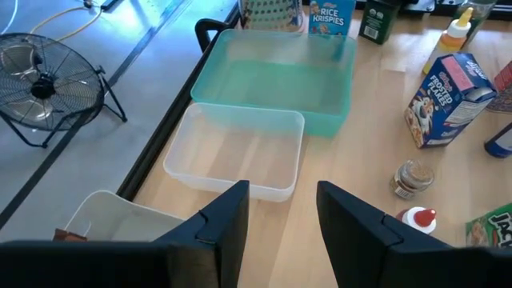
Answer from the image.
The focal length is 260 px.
From the wrist camera, does the spice jar at pixel (413, 178) show up left or right of the gripper?
Right.
How much farther forward along the gripper's pointing direction is the blue bottle at pixel (498, 145) than the fingertips, in mm? A rough figure will do. Spell it out.
Two hundred fifty-two millimetres.
Would moving the gripper 90 millimetres in its pointing direction leave it still before the spice jar at pixel (413, 178)?
Yes.
Give the lateral move that would center the gripper on the blue bottle at pixel (498, 145). Use mm. A rough figure will do. Spell it out.
Right by three hundred thirty-five millimetres.
